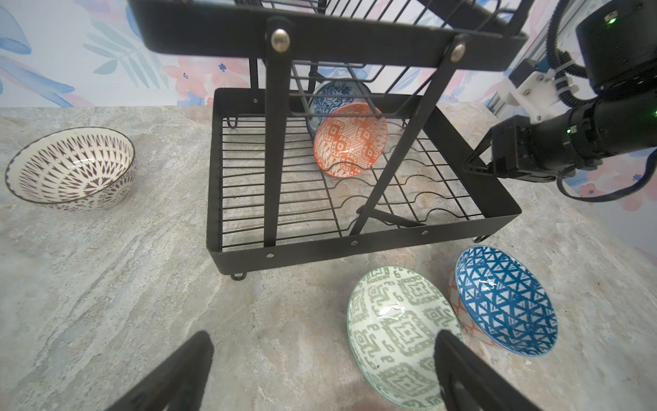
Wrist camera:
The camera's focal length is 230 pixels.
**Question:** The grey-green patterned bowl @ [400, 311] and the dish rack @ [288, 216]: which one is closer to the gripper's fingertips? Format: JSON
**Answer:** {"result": "grey-green patterned bowl"}

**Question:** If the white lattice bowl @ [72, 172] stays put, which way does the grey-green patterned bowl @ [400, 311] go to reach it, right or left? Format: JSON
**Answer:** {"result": "left"}

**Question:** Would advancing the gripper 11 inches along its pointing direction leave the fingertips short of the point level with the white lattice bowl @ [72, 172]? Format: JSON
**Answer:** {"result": false}

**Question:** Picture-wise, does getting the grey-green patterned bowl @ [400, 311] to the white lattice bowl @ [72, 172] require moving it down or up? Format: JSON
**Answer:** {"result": "up"}

